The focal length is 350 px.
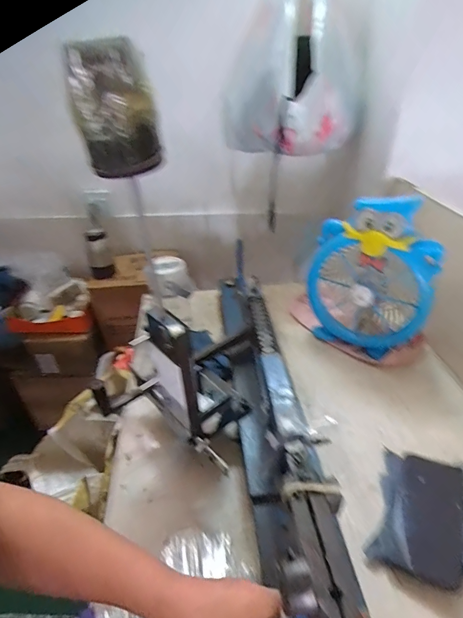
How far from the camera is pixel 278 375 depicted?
47.5cm

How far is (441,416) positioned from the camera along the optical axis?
59.0 centimetres

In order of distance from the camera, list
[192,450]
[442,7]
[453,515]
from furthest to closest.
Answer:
[442,7]
[192,450]
[453,515]

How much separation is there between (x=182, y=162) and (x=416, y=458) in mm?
933

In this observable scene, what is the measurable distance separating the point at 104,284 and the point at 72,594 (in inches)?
38.43

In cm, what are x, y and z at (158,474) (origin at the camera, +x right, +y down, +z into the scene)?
(-11.0, 25.0, 53.6)

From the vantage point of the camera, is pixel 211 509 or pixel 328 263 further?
pixel 328 263

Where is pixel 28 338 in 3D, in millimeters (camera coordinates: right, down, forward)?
(-661, 95, 1156)

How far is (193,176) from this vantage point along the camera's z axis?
3.733ft

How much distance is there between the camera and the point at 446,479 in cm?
49.1

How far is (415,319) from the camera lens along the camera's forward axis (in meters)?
0.651

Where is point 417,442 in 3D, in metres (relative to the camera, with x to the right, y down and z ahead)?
(0.287, 0.206, 0.548)

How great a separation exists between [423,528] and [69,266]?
1.288 metres

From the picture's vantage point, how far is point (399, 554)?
42.2 cm

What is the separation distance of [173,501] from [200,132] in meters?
0.902

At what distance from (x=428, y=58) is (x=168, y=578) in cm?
100.4

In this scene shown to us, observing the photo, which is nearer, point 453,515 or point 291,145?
point 453,515

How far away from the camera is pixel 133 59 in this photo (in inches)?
9.19

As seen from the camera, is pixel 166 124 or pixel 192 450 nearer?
pixel 192 450

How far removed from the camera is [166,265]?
75.2 cm

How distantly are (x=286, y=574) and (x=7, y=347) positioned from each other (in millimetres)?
1232

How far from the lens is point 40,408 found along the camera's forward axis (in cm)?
149.4

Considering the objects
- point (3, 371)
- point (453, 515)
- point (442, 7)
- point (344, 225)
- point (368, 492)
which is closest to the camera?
point (453, 515)
